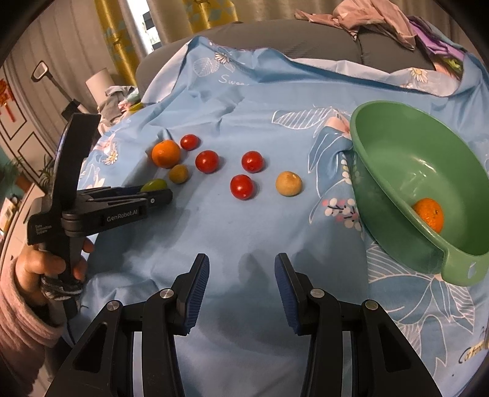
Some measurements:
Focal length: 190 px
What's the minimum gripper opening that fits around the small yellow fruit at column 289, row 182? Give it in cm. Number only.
2.7
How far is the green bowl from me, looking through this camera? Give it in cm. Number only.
18.1
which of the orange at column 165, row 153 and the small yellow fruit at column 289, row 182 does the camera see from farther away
orange
